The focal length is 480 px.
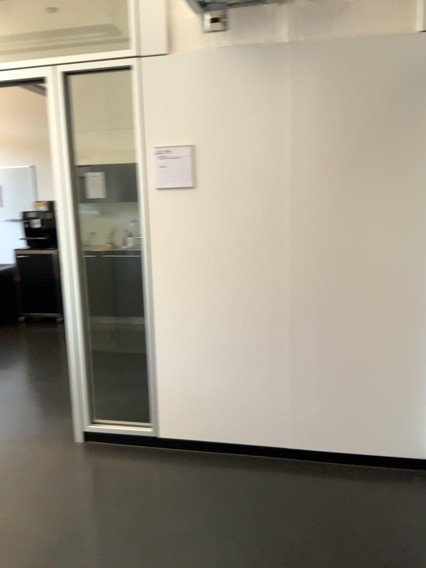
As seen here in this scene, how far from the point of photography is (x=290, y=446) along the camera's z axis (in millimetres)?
2621

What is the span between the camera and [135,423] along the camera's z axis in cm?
283

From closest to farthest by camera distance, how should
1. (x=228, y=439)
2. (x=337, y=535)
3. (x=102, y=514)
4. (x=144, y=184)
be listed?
1. (x=337, y=535)
2. (x=102, y=514)
3. (x=144, y=184)
4. (x=228, y=439)

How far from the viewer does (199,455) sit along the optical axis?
2.68 meters

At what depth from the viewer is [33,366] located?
429 centimetres

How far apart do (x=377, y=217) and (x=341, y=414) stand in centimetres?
104

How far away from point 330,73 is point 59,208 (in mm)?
1566

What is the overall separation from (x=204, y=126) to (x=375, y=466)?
1.97 metres

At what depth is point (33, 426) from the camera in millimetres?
3090

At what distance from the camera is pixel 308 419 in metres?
2.57

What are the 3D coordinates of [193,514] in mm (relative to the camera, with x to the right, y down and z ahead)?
(-95, 1064, 2182)

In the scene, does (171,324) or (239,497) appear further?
(171,324)

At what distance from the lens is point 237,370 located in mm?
2600

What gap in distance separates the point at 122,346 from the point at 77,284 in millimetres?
2139

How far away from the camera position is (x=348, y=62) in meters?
2.22

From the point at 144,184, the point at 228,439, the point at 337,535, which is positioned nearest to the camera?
the point at 337,535

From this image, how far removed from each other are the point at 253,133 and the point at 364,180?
1.93 feet

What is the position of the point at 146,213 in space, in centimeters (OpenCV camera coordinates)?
(-36, -37, 253)

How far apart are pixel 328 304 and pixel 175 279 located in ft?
2.68

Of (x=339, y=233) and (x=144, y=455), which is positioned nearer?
(x=339, y=233)

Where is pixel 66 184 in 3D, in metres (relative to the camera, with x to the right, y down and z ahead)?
(-0.80, -0.53, 2.57)

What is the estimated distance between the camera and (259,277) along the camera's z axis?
98.1 inches

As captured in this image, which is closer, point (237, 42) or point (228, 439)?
point (237, 42)
